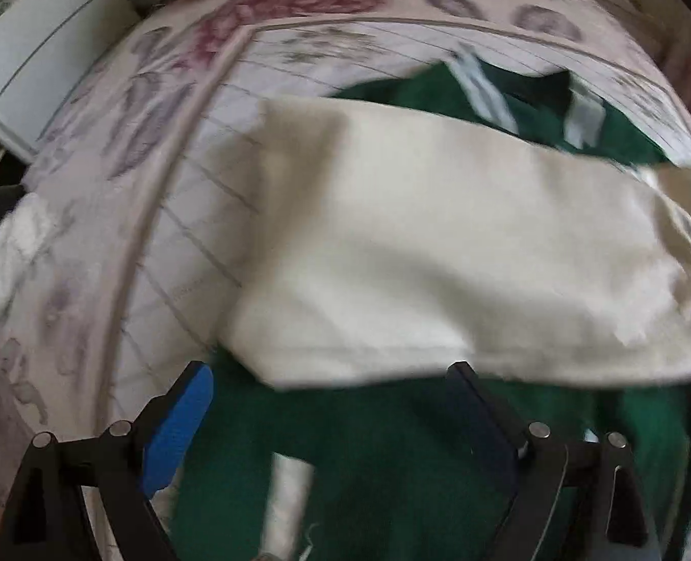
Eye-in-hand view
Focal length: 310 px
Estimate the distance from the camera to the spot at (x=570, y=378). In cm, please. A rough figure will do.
19 centimeters
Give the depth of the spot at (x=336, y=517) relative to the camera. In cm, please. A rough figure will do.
17 centimeters
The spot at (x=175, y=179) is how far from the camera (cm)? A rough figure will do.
30 centimeters
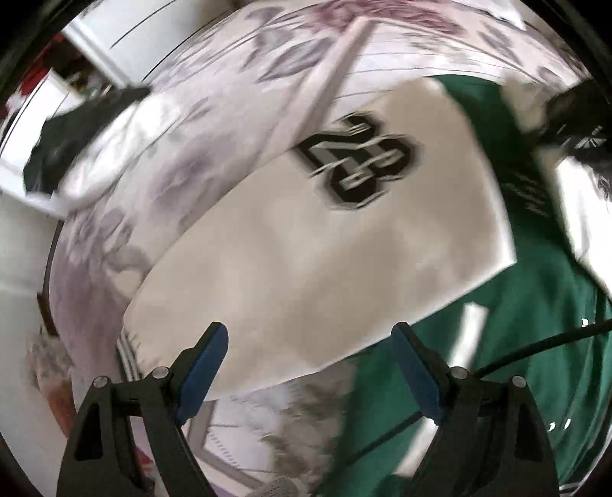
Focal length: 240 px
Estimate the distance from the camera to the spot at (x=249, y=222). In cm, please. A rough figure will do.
20 centimeters
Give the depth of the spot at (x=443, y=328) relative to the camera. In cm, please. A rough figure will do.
15 centimeters
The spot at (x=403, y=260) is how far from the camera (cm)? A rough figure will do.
16 centimeters
